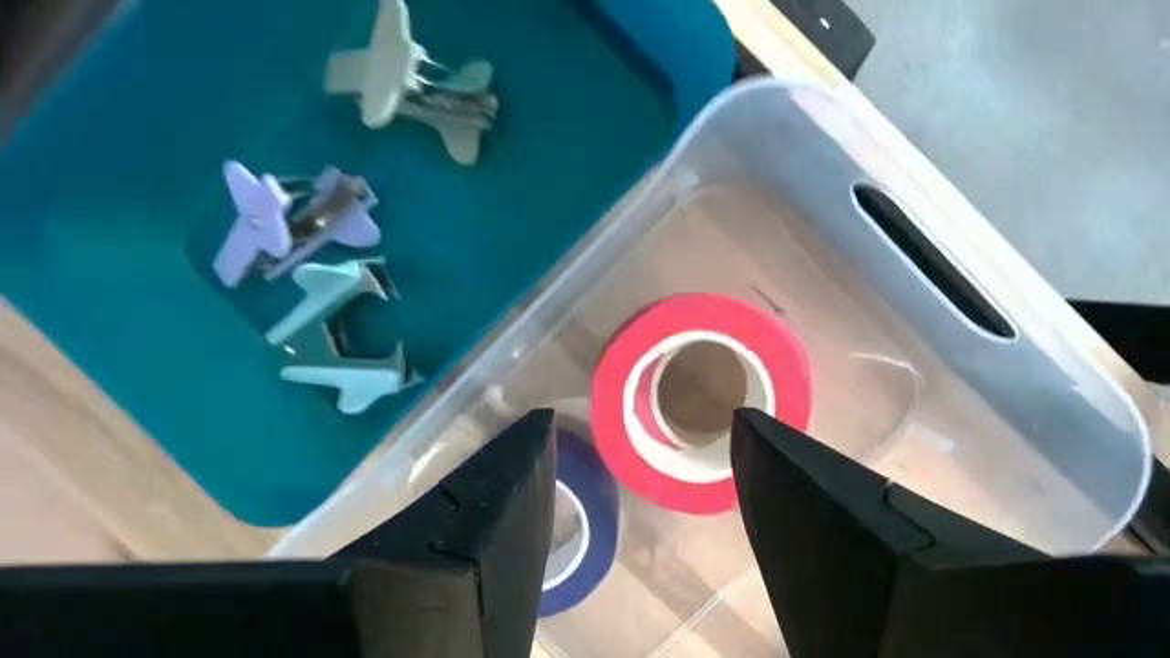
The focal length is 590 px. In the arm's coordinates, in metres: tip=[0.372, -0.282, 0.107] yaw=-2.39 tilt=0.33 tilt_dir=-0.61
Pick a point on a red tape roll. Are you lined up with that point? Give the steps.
Red tape roll: pixel (677, 474)
Going straight down, the gripper lands at: (648, 384)
Error right in the image ≈ 0.008 m
Error up in the image ≈ -0.027 m
Image right, in the arm's axes = (cos(yaw), sin(yaw)) = (cos(-2.39), sin(-2.39)) = (-0.731, -0.683)
Image up, in the arm's axes = (-sin(yaw), cos(yaw)) = (0.683, -0.731)
Move = error right * image right + error up * image up = 0.008 * (-0.731, -0.683) + (-0.027) * (0.683, -0.731) = (-0.024, 0.014) m
New position = tip + move = (0.372, -0.282) + (-0.024, 0.014) = (0.348, -0.268) m
Distance to move = sqrt((-0.024)^2 + 0.014^2) = 0.028 m
Lined up (within 0.02 m)? 0.028 >= 0.02, so no
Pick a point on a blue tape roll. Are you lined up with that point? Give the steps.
Blue tape roll: pixel (578, 565)
Going straight down, the gripper lands at: (648, 384)
Error right in the image ≈ -0.022 m
Error up in the image ≈ -0.064 m
Image right, in the arm's axes = (cos(yaw), sin(yaw)) = (cos(-2.39), sin(-2.39)) = (-0.731, -0.683)
Image up, in the arm's axes = (-sin(yaw), cos(yaw)) = (0.683, -0.731)
Move = error right * image right + error up * image up = -0.022 * (-0.731, -0.683) + (-0.064) * (0.683, -0.731) = (-0.028, 0.062) m
New position = tip + move = (0.372, -0.282) + (-0.028, 0.062) = (0.344, -0.220) m
Distance to move = sqrt((-0.028)^2 + 0.062^2) = 0.068 m
Lined up (within 0.02 m)? 0.068 >= 0.02, so no
